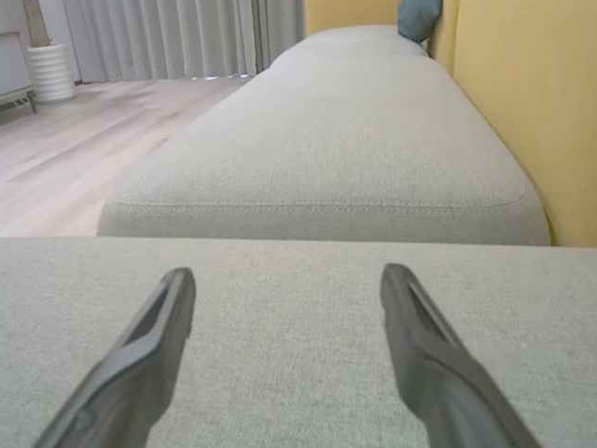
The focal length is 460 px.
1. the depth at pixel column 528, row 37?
Around 68.1 cm.
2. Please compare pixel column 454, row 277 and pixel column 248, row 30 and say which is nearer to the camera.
Pixel column 454, row 277.
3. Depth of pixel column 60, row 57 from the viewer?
Around 311.1 cm.
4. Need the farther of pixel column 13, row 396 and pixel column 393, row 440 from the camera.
Pixel column 13, row 396.
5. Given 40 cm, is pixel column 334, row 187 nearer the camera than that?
No.
